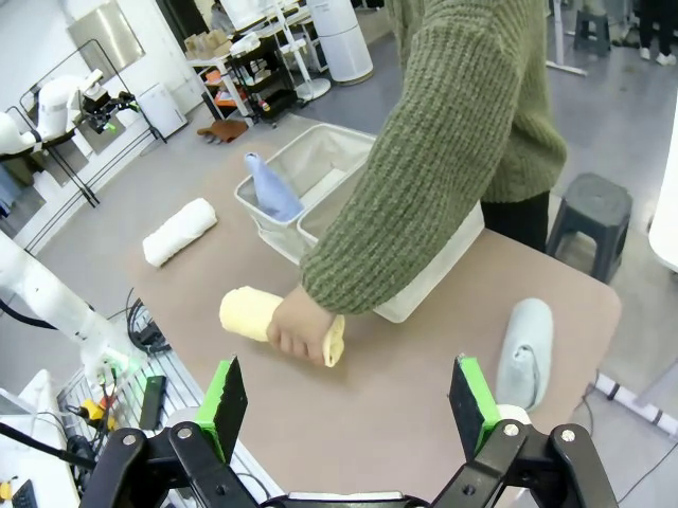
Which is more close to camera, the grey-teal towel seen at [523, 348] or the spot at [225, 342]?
grey-teal towel seen at [523, 348]
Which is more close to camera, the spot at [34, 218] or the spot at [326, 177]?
spot at [326, 177]
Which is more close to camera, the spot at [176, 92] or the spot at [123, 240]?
spot at [123, 240]
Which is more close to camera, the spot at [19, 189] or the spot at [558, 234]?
spot at [558, 234]
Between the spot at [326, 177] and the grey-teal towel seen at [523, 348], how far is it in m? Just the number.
0.71
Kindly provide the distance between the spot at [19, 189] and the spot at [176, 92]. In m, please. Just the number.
2.12
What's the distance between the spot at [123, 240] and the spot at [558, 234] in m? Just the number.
3.03
